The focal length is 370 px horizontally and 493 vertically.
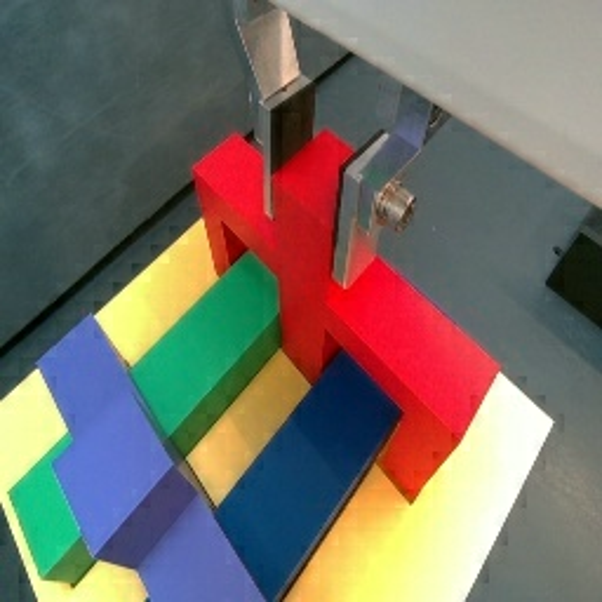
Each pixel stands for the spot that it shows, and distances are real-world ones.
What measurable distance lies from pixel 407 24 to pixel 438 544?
174 mm

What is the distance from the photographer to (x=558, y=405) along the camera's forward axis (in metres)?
0.254

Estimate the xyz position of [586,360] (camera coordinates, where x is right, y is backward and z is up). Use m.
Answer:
(0.214, -0.267, -0.032)

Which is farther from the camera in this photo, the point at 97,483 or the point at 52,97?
the point at 52,97

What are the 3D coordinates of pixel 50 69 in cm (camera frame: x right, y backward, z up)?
(-19.1, -28.6, 13.8)

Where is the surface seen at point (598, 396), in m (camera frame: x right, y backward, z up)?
(0.213, -0.256, -0.049)

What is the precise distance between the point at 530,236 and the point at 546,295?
46 mm

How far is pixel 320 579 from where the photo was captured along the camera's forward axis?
0.564 ft

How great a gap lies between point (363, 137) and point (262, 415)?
0.848 feet

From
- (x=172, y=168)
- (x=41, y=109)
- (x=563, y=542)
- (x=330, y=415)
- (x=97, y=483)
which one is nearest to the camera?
(x=97, y=483)

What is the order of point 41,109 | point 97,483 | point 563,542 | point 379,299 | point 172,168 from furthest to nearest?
point 172,168 > point 41,109 > point 563,542 > point 379,299 > point 97,483

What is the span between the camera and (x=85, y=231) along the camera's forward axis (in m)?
0.307

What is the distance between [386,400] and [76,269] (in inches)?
10.50

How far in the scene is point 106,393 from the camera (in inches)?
6.60

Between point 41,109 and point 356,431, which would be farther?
point 41,109

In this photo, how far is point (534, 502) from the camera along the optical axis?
22.9 cm

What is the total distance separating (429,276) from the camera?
303 mm

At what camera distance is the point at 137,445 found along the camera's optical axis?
0.124m

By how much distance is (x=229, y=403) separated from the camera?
20.6 centimetres

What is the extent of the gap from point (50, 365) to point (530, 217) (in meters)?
0.368

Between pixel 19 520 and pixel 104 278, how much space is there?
18.4 cm

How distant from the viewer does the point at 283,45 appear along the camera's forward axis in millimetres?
126

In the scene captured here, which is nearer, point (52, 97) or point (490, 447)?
point (490, 447)
